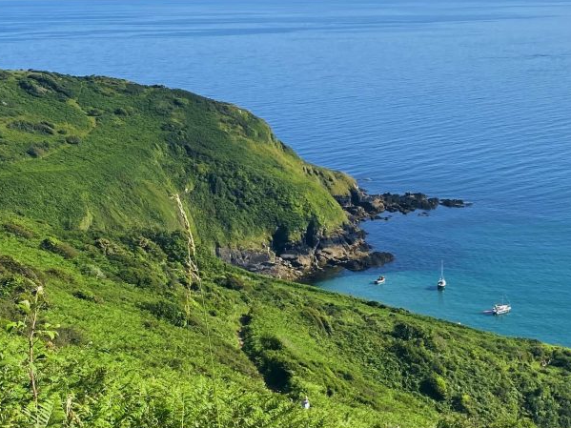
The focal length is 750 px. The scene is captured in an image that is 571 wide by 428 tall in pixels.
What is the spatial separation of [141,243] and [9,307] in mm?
36163

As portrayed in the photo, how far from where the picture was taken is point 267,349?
4529 cm

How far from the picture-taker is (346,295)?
75.6 metres

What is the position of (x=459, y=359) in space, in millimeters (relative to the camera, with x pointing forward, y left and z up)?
(55296, -13394, -11237)

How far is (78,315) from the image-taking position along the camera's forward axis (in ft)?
124

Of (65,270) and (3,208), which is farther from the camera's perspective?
(3,208)

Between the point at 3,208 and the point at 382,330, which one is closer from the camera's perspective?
the point at 382,330

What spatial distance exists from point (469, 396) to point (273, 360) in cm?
1687

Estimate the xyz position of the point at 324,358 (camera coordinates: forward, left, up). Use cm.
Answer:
(4954, -269, -988)

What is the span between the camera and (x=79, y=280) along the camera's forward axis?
48.7 metres

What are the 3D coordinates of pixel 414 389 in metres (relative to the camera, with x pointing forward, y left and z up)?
(50.68, -9.05, -12.36)

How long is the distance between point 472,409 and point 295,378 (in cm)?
1598

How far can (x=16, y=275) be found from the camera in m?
43.8

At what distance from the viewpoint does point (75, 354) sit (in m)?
14.3

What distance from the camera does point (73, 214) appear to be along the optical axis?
260 ft

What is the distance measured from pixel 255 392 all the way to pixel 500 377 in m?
39.7

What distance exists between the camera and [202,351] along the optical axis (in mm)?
37051

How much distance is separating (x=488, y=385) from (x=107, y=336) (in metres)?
31.9

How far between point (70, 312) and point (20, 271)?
865 cm

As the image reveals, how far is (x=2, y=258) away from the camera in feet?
154
